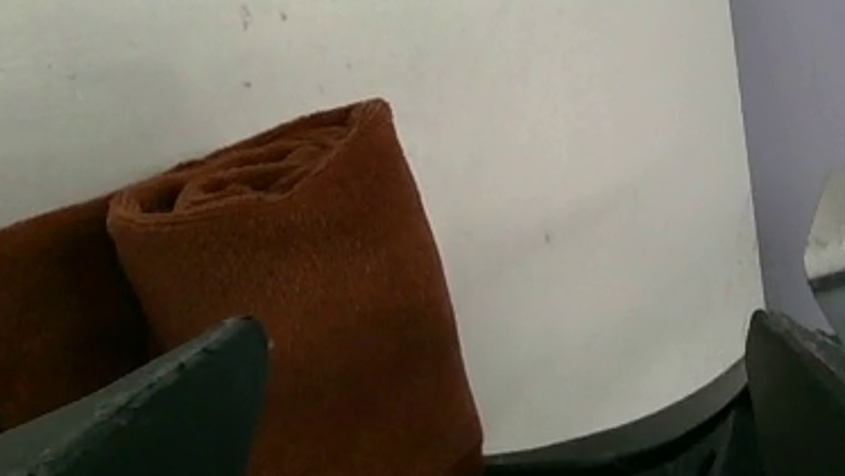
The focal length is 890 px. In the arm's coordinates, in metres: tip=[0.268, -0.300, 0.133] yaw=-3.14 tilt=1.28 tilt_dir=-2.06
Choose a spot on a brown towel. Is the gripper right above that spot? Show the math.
Brown towel: pixel (297, 230)
Going straight down, the gripper lands at: (104, 325)
Offset right in the image ≈ 0.013 m
Offset up in the image ≈ 0.021 m
Image right, in the arm's axes = (cos(yaw), sin(yaw)) = (cos(-3.14), sin(-3.14)) = (-1.000, -0.002)
Image up, in the arm's axes = (-sin(yaw), cos(yaw)) = (0.002, -1.000)
Move = offset right × image right + offset up × image up = 0.013 × (-1.000, -0.002) + 0.021 × (0.002, -1.000) = (-0.013, -0.021) m
Goal = tip + move = (0.268, -0.300) + (-0.013, -0.021) = (0.255, -0.321) m
Distance to move = √((-0.013)² + (-0.021)²) = 0.025 m
Lined up (within 0.02 m)? 0.025 ≥ 0.02, so no
